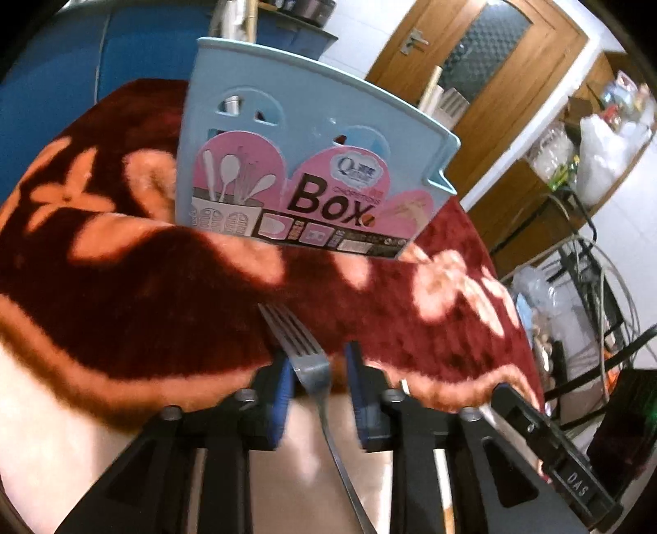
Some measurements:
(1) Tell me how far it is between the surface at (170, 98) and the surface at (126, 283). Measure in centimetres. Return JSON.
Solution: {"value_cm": 27.7}
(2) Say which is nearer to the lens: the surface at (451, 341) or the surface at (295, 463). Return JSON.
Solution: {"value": "surface at (295, 463)"}
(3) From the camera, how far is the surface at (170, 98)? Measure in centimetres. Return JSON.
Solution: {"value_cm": 21.7}
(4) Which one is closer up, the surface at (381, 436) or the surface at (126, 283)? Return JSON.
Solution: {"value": "surface at (381, 436)"}
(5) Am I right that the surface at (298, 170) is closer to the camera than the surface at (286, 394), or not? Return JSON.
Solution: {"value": false}
